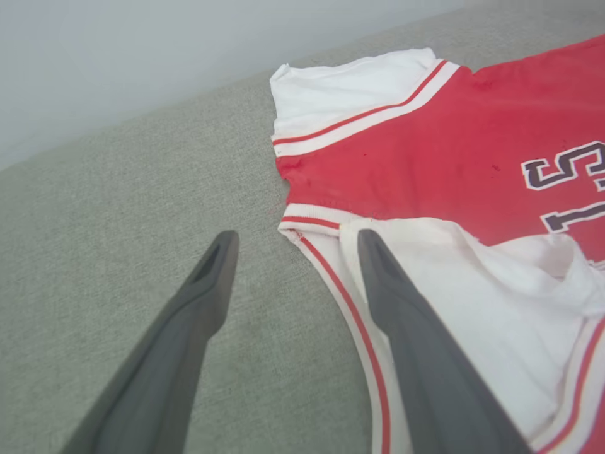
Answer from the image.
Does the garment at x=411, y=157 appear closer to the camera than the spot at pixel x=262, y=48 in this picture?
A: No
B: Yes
B: Yes
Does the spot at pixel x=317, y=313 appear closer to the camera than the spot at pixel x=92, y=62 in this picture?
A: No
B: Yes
B: Yes
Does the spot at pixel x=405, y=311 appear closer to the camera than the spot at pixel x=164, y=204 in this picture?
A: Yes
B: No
A: Yes
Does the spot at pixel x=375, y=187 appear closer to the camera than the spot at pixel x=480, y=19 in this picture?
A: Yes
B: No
A: Yes
